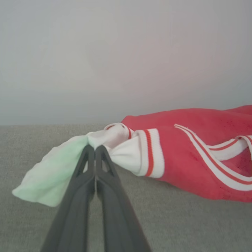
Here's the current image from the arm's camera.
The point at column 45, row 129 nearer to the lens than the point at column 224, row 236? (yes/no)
No
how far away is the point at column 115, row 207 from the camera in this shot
6.3 centimeters
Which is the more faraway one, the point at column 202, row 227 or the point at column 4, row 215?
The point at column 202, row 227
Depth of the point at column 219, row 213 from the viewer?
22.1 centimeters
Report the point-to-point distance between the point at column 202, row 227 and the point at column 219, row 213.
2.9 centimeters
